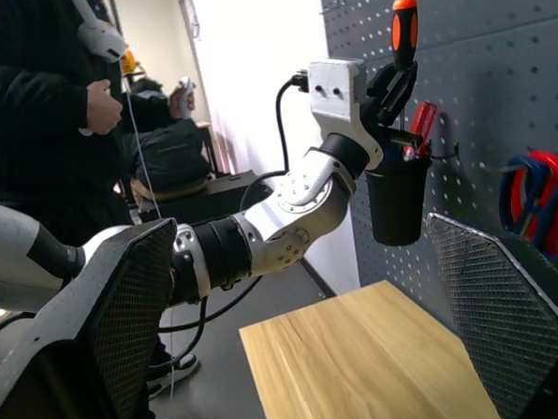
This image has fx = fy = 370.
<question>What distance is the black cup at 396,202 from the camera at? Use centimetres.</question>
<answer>44.3 cm</answer>
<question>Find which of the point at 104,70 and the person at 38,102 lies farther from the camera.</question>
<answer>the point at 104,70</answer>
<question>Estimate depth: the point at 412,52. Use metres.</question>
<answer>0.351 m</answer>
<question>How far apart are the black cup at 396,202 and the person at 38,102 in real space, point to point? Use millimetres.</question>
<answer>708 mm</answer>
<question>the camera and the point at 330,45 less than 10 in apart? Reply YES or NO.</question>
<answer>NO</answer>
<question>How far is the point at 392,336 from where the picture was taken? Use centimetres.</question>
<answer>56.9 cm</answer>
